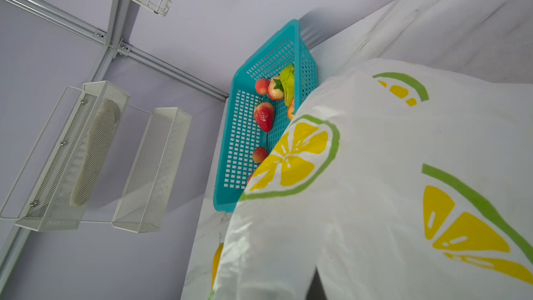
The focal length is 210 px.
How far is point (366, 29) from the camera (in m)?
0.423
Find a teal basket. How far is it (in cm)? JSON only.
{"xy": [283, 50], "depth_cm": 49.7}
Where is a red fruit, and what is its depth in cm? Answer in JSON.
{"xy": [263, 110], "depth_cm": 53.7}
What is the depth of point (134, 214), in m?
0.602
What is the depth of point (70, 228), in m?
0.458
